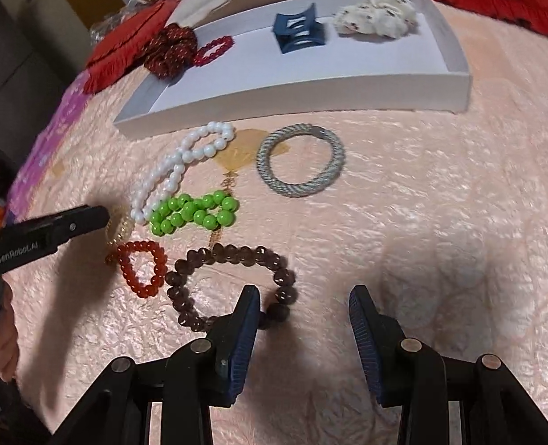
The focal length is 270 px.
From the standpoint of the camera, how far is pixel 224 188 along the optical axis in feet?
0.611

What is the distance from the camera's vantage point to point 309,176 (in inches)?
6.52

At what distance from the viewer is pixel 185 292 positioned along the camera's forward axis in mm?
157

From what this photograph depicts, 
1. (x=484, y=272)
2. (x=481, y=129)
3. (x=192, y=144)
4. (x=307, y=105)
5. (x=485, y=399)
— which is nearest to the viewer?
(x=485, y=399)

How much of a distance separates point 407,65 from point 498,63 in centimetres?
9.6

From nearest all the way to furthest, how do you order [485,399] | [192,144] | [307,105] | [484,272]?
[485,399] < [484,272] < [307,105] < [192,144]

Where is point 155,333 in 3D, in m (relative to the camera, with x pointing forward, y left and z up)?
(0.152, 0.076, -0.069)

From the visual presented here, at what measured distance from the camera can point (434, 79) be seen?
13.5 centimetres

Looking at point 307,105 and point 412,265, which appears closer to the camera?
point 412,265

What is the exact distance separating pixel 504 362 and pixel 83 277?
30.6 cm

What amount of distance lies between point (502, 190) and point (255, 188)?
0.153 m

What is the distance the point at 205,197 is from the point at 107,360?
0.468ft

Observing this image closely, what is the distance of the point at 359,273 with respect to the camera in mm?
128

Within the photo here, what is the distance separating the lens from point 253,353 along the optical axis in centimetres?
12.7

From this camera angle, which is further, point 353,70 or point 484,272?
point 353,70

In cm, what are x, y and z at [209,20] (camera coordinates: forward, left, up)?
(35.7, 11.5, 33.4)

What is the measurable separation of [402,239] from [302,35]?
228 millimetres

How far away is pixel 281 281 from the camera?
0.138m

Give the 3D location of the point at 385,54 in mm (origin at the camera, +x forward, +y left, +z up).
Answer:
(199, -97, 152)

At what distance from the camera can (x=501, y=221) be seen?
0.109 m

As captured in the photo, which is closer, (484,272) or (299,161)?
(484,272)

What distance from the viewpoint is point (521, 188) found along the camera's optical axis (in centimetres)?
11.0

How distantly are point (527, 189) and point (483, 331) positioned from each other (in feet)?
0.291
